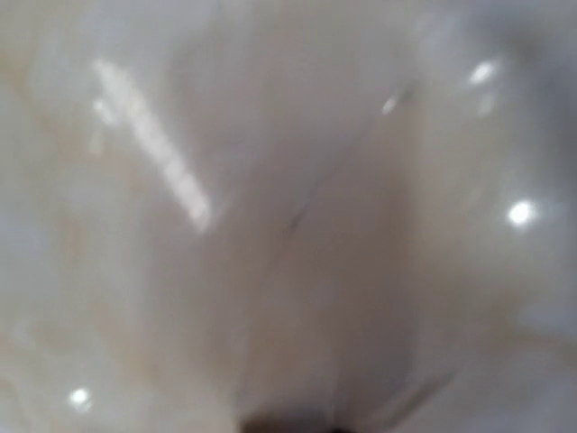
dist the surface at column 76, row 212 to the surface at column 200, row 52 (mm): 36
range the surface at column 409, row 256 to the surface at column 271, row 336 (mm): 29
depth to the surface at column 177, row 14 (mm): 63
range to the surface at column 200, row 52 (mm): 65
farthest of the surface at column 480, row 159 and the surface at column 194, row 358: surface at column 194, row 358
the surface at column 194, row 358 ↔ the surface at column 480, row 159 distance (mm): 64
